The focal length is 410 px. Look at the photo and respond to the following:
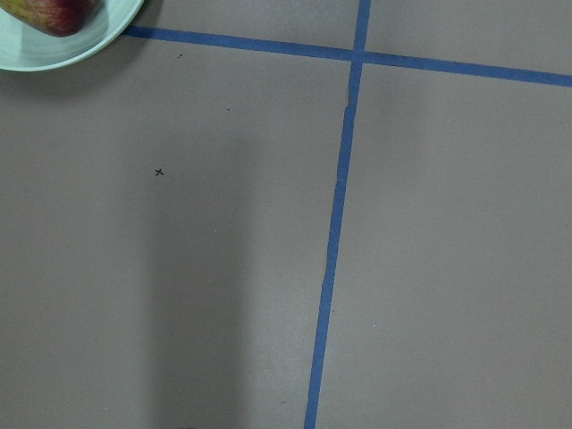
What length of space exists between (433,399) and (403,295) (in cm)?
10.0

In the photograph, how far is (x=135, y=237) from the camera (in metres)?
0.381

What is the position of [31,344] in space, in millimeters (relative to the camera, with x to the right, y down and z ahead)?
(-240, 124, 388)

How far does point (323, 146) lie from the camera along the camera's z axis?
0.374m

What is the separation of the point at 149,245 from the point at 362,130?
0.724 ft

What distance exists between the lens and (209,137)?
14.81 inches

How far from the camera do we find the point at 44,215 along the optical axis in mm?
383

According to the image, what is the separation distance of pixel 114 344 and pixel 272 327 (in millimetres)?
148

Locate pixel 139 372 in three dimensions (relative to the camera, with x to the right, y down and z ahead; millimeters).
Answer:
(-138, 149, 386)

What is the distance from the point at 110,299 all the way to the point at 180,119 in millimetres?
179

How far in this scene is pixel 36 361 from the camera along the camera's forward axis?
388 mm

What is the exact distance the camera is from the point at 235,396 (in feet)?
1.262

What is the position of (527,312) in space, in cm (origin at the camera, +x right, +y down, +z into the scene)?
(21.9, 9.0, 37.5)

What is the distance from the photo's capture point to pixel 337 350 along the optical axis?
38.1 cm

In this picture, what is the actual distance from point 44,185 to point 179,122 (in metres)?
0.138

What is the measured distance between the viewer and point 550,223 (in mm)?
372

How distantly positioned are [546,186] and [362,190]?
0.165 metres

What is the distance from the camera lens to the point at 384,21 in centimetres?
36.8
